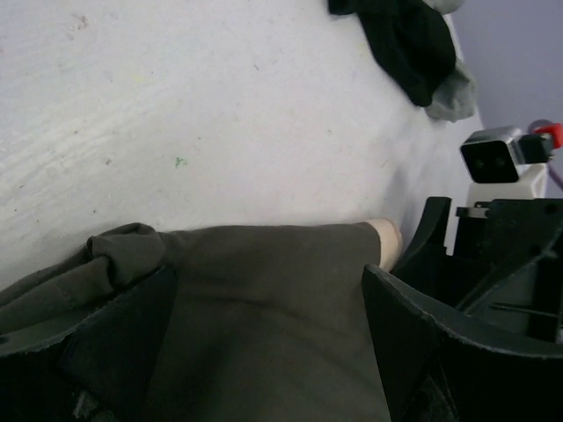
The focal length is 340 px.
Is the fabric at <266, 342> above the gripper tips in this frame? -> no
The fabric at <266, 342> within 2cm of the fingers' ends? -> no
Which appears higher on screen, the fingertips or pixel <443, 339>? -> the fingertips
